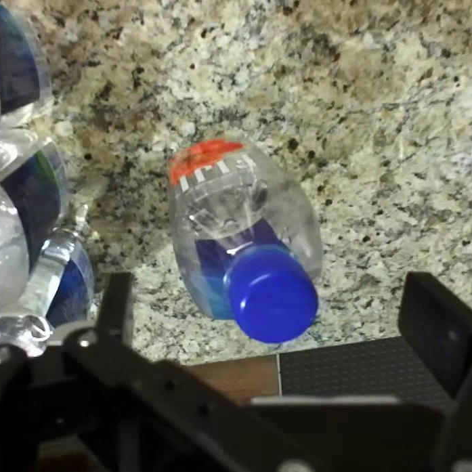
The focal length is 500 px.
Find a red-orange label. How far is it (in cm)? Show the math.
Location: (200, 156)
Opposite edges: (169, 172), (228, 141)
Span in pixels = sqrt((228 - 169)^2 + (172 - 141)^2) = 67 px
Physical span ≈ 4.0 cm
Distance from the camera = focal length * physical span / span in pixels = 500 * 4.0 / 67 = 29.9 cm
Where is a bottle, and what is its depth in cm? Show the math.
Location: (245, 225)
Opposite edges: (173, 245), (319, 236)
Span in pixels = sqrt((319 - 173)^2 + (245 - 236)^2) = 146 px
Physical span ≈ 6.3 cm
Distance from the camera = focal length * physical span / span in pixels = 500 * 6.3 / 146 = 21.6 cm
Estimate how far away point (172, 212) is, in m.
0.24
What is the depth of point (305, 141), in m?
0.33
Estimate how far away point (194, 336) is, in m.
0.38
